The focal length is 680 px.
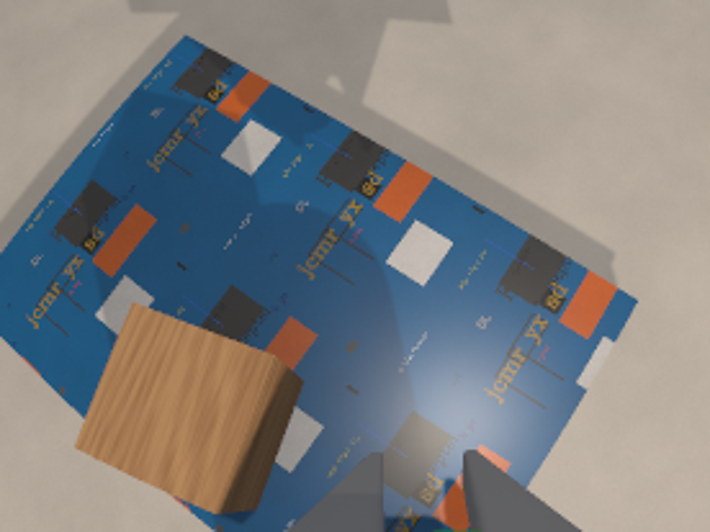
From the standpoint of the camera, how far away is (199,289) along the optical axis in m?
0.25

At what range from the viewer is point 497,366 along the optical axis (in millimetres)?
227

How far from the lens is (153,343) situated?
0.19m

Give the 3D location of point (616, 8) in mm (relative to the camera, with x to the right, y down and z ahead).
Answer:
(120, -118, 282)

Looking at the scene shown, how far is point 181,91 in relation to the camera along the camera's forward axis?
0.28 m

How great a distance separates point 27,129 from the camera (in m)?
0.29

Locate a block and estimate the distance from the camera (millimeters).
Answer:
(191, 412), 185 millimeters

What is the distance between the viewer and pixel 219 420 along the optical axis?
183 mm

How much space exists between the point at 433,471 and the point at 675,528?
9.1 cm

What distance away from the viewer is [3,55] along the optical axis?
1.020 feet

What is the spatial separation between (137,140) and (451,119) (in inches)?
5.14

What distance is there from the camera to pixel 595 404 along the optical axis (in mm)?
230

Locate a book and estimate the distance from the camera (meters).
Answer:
(309, 283), 0.243 meters

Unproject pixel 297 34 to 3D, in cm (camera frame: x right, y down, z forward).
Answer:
(-2.7, -10.4, 29.3)
